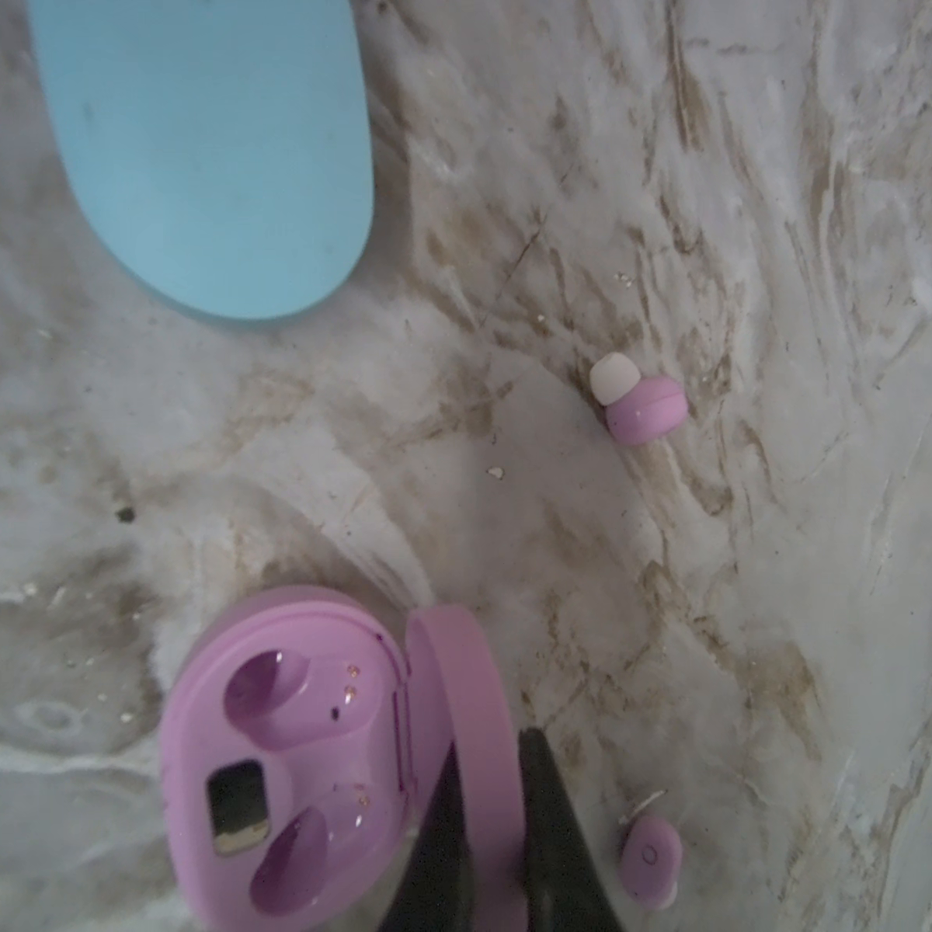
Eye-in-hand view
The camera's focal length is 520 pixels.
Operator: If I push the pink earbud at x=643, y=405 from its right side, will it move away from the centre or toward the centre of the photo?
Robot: Toward the centre.
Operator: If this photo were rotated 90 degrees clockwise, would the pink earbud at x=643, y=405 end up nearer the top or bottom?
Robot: Bottom.
